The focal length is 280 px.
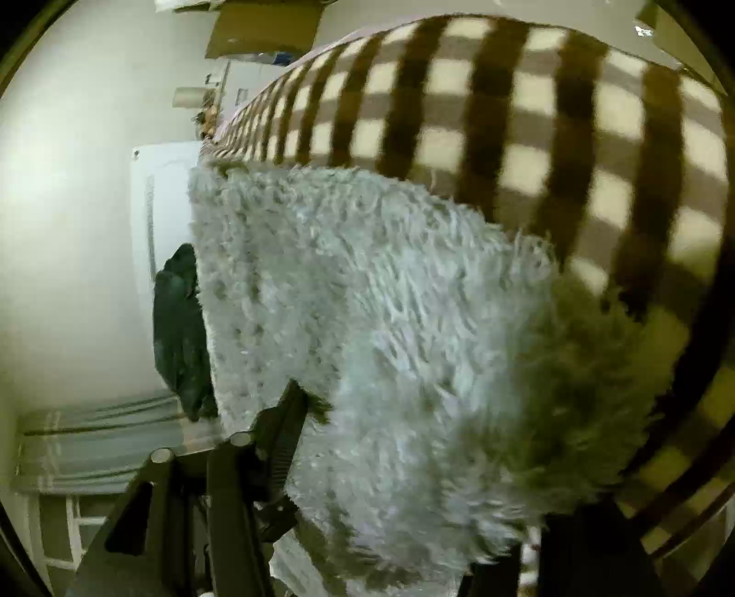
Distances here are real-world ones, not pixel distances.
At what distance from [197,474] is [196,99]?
1.888 meters

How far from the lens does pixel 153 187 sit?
1.184 metres

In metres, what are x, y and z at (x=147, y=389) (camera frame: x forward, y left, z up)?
(1.730, 1.786, -0.657)

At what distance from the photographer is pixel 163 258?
1.402 m

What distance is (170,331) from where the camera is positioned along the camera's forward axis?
123.4 cm

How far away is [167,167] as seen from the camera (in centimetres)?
117.9

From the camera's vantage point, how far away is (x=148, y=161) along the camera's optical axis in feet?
3.703

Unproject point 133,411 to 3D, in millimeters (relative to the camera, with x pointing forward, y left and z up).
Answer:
(1717, 2024, -889)

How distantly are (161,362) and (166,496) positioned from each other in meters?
1.634

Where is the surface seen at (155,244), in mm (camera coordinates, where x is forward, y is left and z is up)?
(1337, 1288, 400)

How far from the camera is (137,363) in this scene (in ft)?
5.288

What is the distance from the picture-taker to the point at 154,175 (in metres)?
1.157

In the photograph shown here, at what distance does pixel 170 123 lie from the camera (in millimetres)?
1080

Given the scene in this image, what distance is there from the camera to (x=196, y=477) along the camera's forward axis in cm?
6.6
